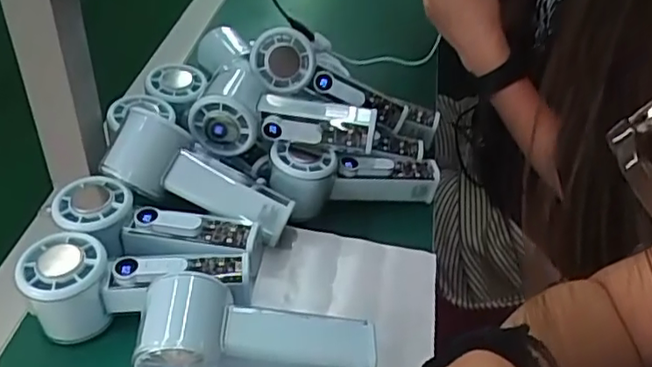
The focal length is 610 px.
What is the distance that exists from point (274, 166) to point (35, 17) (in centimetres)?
21.1

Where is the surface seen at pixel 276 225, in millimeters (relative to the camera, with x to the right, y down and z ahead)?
(-39, 33, 477)

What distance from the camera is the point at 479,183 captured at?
2.807 feet

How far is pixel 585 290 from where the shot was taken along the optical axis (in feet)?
1.226

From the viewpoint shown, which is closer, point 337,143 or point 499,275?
point 337,143

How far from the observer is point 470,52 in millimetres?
637

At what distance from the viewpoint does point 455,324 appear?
0.851m

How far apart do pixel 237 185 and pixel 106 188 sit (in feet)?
0.325

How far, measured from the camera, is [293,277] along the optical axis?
481 millimetres

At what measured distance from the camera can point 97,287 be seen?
1.354 feet

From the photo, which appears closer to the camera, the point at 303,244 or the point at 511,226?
the point at 303,244

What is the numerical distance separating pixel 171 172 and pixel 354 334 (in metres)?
0.189

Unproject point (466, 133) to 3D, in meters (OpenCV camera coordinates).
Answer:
(0.205, -0.072, 0.884)

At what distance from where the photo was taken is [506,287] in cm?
81.7

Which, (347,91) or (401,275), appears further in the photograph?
(347,91)

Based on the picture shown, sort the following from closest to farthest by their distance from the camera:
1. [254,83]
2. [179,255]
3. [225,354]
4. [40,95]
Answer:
[225,354]
[179,255]
[40,95]
[254,83]

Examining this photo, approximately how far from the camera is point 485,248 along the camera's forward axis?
80.2 centimetres

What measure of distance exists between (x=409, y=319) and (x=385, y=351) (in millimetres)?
35

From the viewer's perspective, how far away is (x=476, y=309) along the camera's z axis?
84.4 centimetres

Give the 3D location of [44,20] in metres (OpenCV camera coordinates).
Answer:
(-0.198, -0.114, 0.428)

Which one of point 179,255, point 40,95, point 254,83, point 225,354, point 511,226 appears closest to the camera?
point 225,354

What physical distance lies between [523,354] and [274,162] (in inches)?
11.77

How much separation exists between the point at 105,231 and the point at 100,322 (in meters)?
0.064
